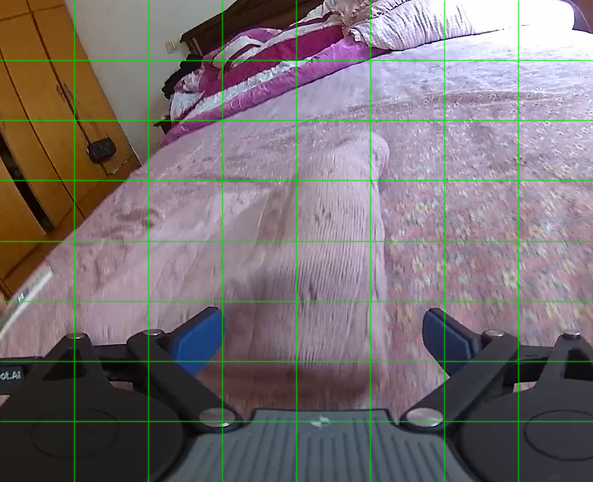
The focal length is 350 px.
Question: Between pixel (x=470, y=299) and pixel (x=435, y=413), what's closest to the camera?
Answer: pixel (x=435, y=413)

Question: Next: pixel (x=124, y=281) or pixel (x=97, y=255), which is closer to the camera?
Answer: pixel (x=124, y=281)

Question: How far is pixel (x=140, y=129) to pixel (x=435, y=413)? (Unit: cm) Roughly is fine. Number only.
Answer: 305

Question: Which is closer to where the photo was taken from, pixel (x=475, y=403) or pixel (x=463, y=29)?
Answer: pixel (x=475, y=403)

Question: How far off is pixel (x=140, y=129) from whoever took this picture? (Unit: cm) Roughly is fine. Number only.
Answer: 262

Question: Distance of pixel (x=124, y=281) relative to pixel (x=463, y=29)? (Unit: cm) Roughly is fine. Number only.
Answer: 133

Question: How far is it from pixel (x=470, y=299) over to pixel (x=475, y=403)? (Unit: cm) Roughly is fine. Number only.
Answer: 14

